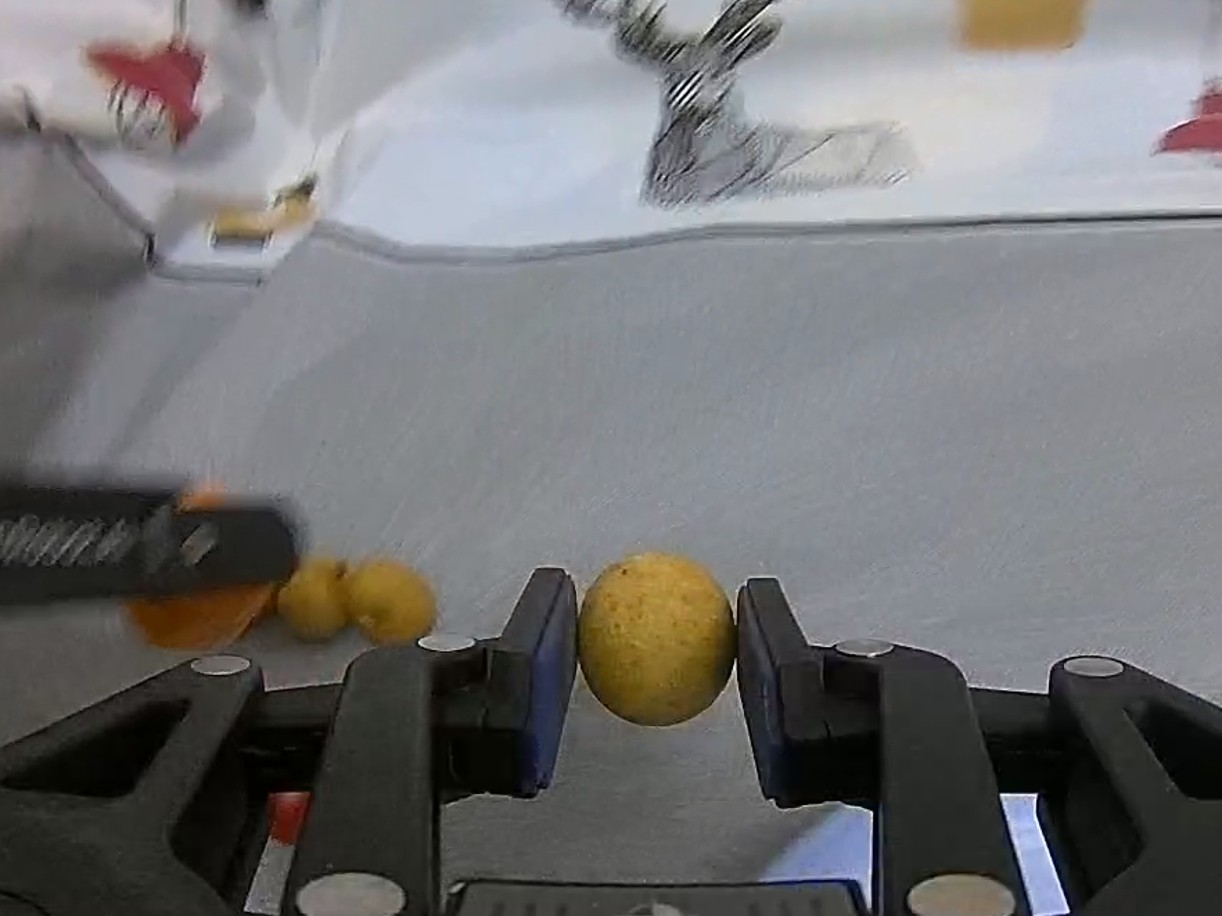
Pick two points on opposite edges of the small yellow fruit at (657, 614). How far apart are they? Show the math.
Physical span ≈ 2.4 cm
Edges: (657, 550), (657, 726)
Span in pixels = 726 − 550 = 176 px
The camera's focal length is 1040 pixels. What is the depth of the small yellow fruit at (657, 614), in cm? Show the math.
Depth = focal length × physical span / span in pixels = 1040 × 2.4 / 176 = 14.2 cm
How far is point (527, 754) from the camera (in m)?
0.10
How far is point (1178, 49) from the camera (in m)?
0.44
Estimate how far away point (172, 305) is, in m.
0.45
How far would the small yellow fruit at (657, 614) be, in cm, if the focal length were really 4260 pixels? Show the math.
Depth = focal length × physical span / span in pixels = 4260 × 2.4 / 176 = 58.1 cm
